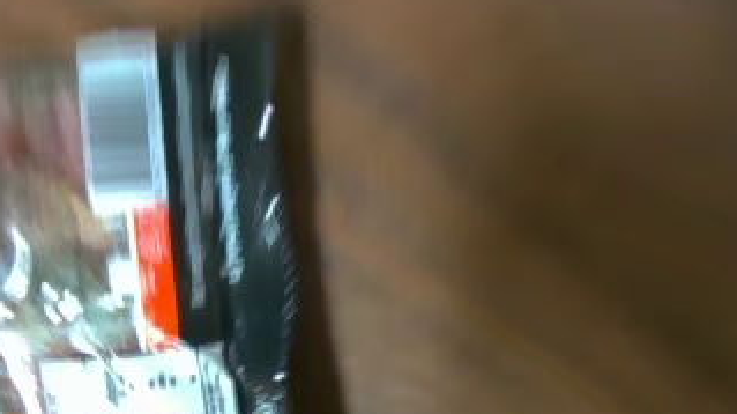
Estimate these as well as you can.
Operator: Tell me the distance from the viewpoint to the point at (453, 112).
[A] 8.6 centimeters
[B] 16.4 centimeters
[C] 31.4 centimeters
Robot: B
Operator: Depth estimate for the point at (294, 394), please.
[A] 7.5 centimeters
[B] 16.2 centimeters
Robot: B
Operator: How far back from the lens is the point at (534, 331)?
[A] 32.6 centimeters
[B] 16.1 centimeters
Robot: B
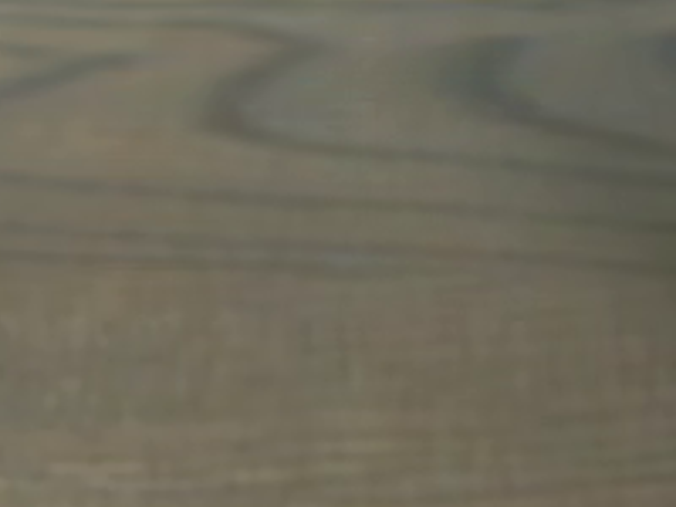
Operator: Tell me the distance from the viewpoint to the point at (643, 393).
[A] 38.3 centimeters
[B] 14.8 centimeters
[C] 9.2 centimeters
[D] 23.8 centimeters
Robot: A
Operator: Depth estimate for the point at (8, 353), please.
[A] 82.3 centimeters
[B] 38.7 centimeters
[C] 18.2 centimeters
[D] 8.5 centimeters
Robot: B
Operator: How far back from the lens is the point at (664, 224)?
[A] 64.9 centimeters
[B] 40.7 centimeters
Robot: B
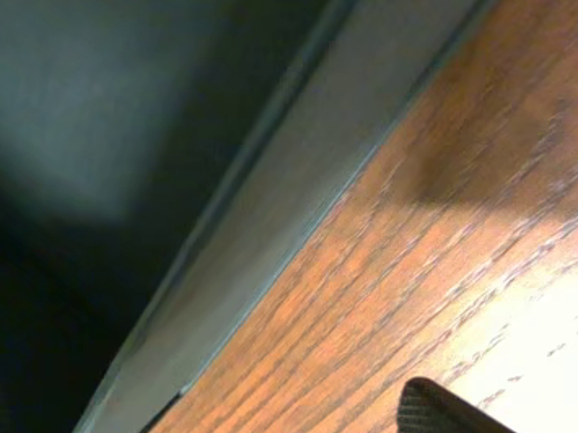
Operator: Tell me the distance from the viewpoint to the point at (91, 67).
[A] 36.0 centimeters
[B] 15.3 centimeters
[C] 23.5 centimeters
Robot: B
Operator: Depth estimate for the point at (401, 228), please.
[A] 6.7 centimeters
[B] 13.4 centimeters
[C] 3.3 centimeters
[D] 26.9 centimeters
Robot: B
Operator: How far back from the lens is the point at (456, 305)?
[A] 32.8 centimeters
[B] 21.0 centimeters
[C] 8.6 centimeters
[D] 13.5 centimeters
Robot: D
